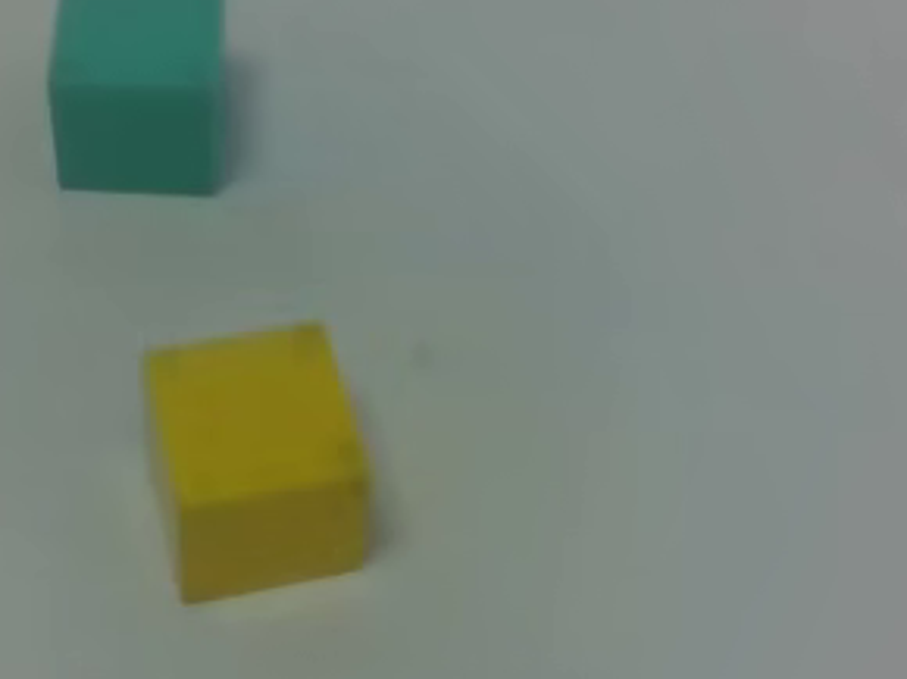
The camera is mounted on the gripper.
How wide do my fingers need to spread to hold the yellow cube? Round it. about 4 cm
